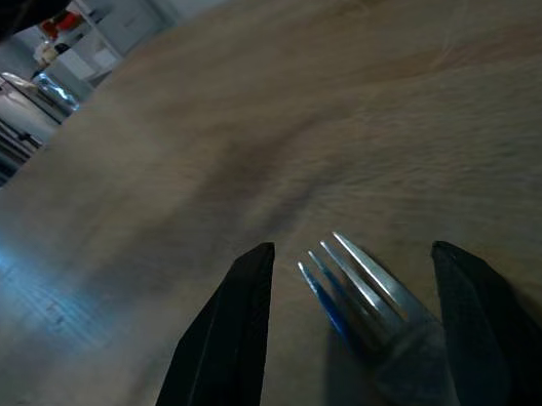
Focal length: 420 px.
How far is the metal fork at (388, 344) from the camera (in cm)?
10.9
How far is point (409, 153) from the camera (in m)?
0.157
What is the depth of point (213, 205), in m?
0.217
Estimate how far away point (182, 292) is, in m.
0.185
